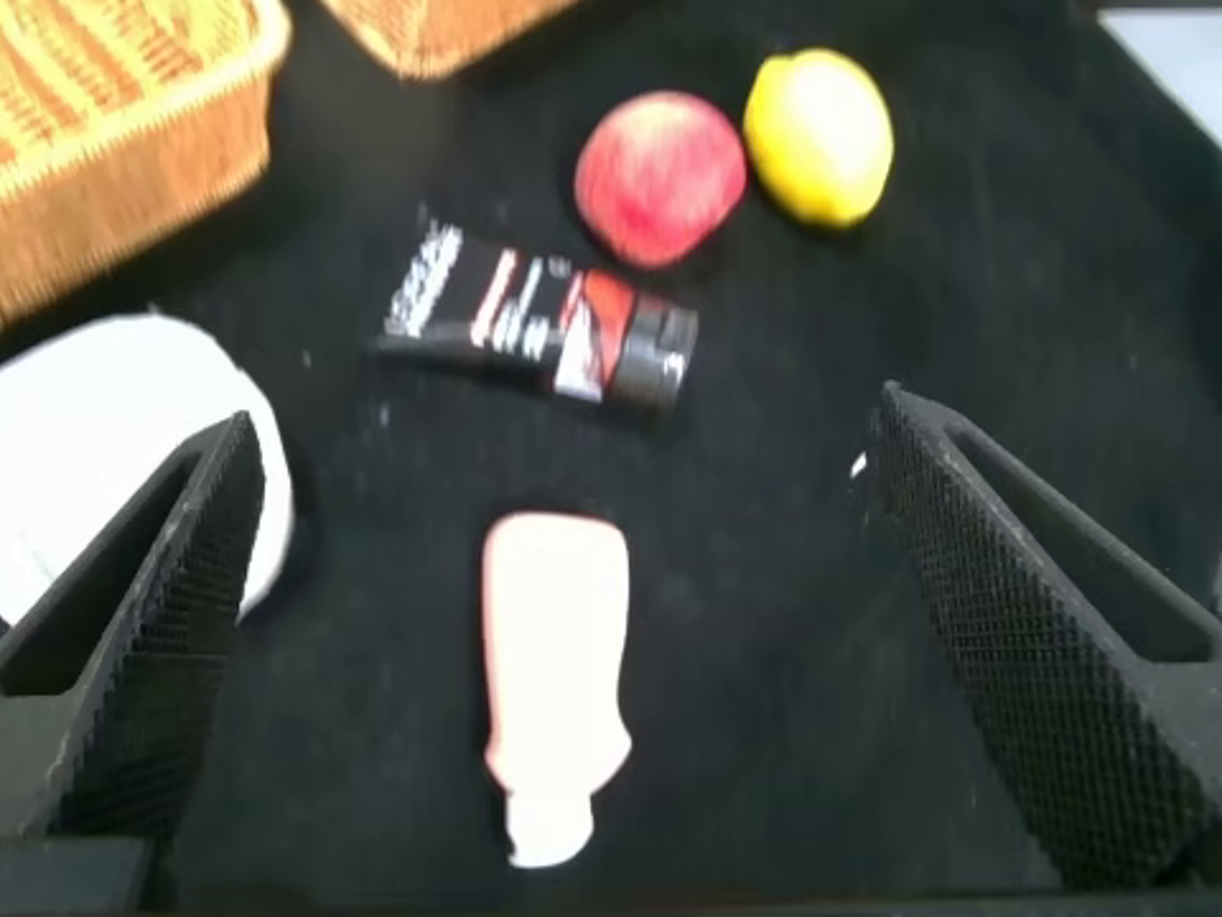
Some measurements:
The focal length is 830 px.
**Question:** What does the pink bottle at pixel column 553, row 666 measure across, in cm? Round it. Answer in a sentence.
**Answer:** Edge to edge, the pink bottle at pixel column 553, row 666 spans 5 cm.

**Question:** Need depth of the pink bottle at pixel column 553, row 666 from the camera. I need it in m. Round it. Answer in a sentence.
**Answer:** The distance from the camera to the pink bottle at pixel column 553, row 666 is 0.28 m.

